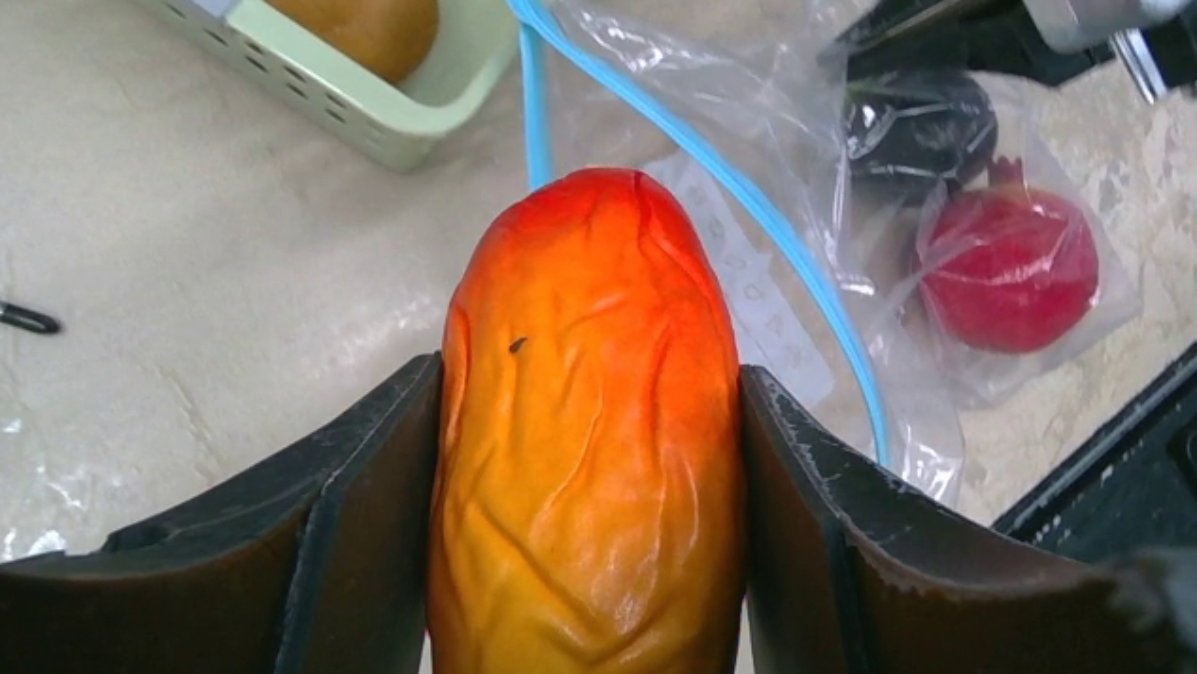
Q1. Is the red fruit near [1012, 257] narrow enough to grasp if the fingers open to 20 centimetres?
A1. yes

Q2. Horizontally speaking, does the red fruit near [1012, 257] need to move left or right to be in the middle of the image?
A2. left

